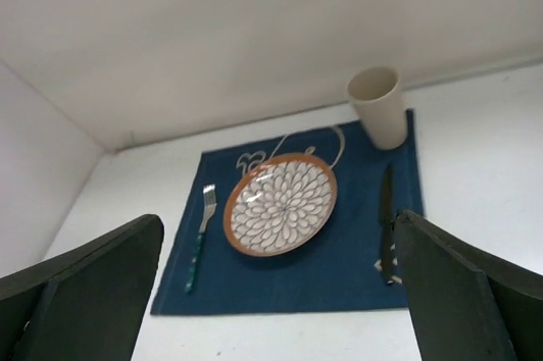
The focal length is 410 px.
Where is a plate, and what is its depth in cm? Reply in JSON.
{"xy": [280, 204], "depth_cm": 70.8}
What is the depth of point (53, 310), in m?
0.082
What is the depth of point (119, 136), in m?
1.054
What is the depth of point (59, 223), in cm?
96.6
